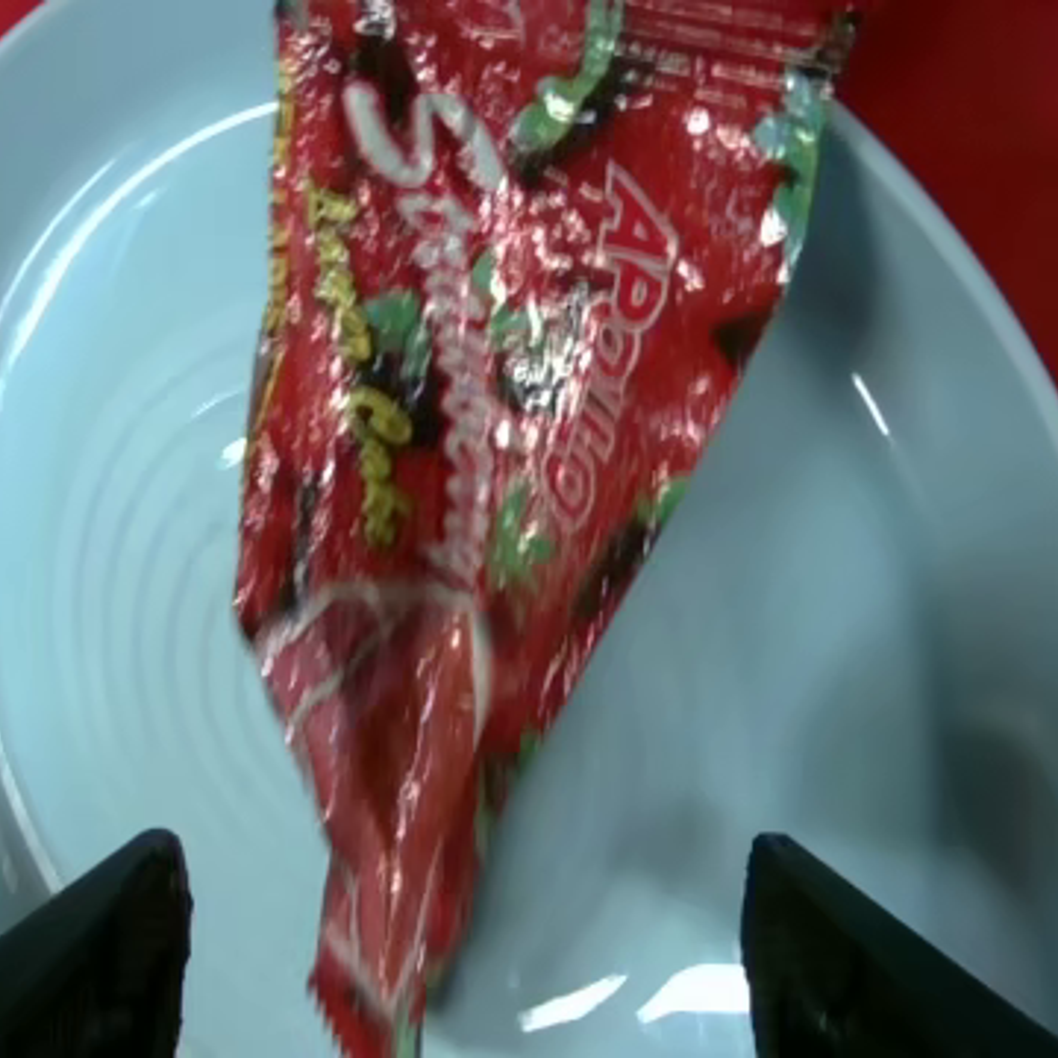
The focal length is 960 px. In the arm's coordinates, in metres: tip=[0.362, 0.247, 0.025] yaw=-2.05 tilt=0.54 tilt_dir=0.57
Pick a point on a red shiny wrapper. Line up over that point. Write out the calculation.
Red shiny wrapper: pixel (548, 151)
Spot straight below the gripper: (578, 762)
Error right in the image ~ 0.006 m (measured parallel to the ground, though from here the point appears left of the landing spot)
Error up in the image ~ 0.069 m
Image right, in the arm's axes = (cos(yaw), sin(yaw)) = (cos(-2.05), sin(-2.05)) = (-0.461, -0.887)
Image up, in the arm's axes = (-sin(yaw), cos(yaw)) = (0.887, -0.461)
Move = error right * image right + error up * image up = 0.006 * (-0.461, -0.887) + 0.069 * (0.887, -0.461) = (0.058, -0.037) m
New position = tip + move = (0.362, 0.247) + (0.058, -0.037) = (0.420, 0.210) m
Distance to move = sqrt(0.058**2 + (-0.037)**2) = 0.069 m
Lined up before moving (within 0.02 m)? 0.069 >= 0.02, so no
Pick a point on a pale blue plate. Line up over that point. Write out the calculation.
Pale blue plate: pixel (868, 689)
Spot straight below the gripper: (578, 762)
Error right in the image ~ 0.033 m
Error up in the image ~ 0.016 m
Image right, in the arm's axes = (cos(yaw), sin(yaw)) = (cos(-2.05), sin(-2.05)) = (-0.461, -0.887)
Image up, in the arm's axes = (-sin(yaw), cos(yaw)) = (0.887, -0.461)
Move = error right * image right + error up * image up = 0.033 * (-0.461, -0.887) + 0.016 * (0.887, -0.461) = (-0.001, -0.037) m
New position = tip + move = (0.362, 0.247) + (-0.001, -0.037) = (0.361, 0.210) m
Distance to move = sqrt((-0.001)**2 + (-0.037)**2) = 0.037 m
Lined up before moving (within 0.02 m)? 0.037 >= 0.02, so no
